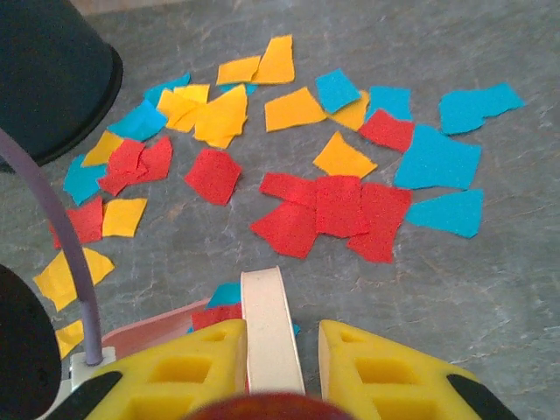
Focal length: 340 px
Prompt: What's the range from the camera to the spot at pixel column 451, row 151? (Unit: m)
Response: It's 0.302 m away.

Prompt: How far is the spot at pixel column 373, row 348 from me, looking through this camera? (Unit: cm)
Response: I'd say 7.4 cm.

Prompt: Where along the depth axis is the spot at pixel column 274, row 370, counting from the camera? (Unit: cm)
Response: I'd estimate 14.8 cm.

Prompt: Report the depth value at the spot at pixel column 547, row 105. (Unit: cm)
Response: Looks like 30.1 cm.

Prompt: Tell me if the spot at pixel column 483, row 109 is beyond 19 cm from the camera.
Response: yes

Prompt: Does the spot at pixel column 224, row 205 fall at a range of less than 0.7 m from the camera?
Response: yes

